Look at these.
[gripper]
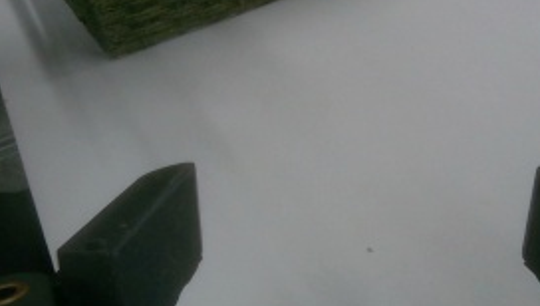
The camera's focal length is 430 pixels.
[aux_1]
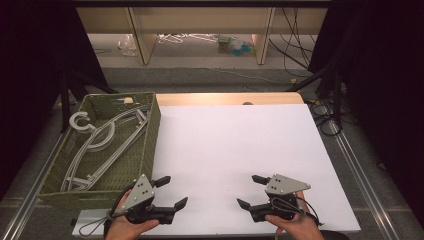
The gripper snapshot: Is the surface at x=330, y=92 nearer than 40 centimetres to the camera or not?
yes
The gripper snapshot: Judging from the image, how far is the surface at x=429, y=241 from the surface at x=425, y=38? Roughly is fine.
19 centimetres
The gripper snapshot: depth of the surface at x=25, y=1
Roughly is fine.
43 centimetres
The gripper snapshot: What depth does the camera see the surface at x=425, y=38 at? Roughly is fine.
33 centimetres
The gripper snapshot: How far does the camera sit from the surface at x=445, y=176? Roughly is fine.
23 centimetres
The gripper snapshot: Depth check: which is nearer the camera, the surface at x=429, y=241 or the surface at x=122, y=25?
the surface at x=429, y=241
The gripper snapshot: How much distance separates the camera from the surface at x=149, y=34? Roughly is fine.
35 centimetres
